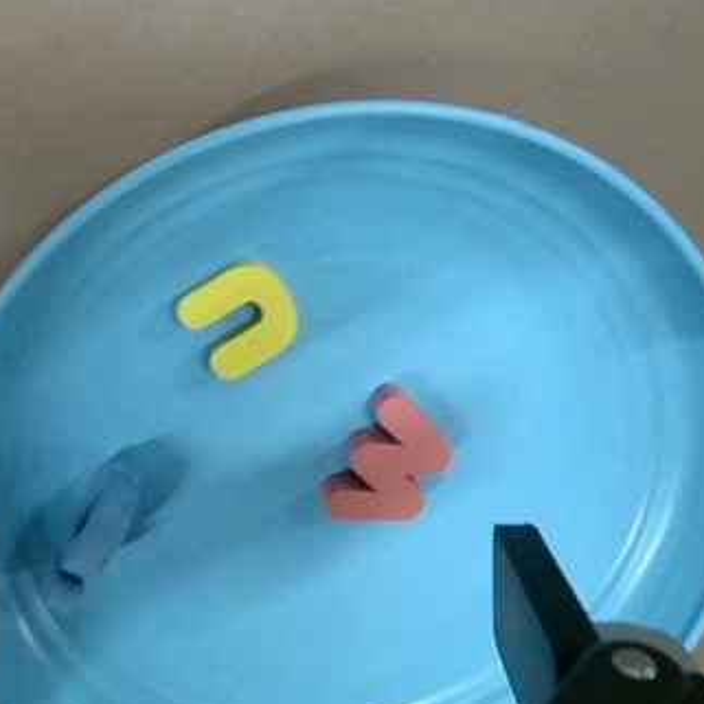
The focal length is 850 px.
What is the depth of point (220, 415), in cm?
20.8
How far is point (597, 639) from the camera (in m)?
0.115
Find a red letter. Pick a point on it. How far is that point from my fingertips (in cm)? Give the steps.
Where the fingertips would meet: at (245, 538), depth ≈ 16.4 cm
Red letter: at (389, 457), depth ≈ 21.2 cm
Forward = object depth − fingertip depth = 21.2 − 16.4 = 4.8 cm
Right of the fingertips ≈ 3.3 cm
Down from the fingertips ≈ -0.3 cm
Total distance = √(forward² + right² + down²) = √(4.8² + 3.3² + (-0.3)²) = 5.8 cm
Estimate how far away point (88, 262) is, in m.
0.184
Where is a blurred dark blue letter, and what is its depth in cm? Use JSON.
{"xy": [106, 512], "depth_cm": 19.4}
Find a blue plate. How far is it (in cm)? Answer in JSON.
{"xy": [540, 273], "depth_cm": 20.6}
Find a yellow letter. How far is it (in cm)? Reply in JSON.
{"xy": [279, 314], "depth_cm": 19.7}
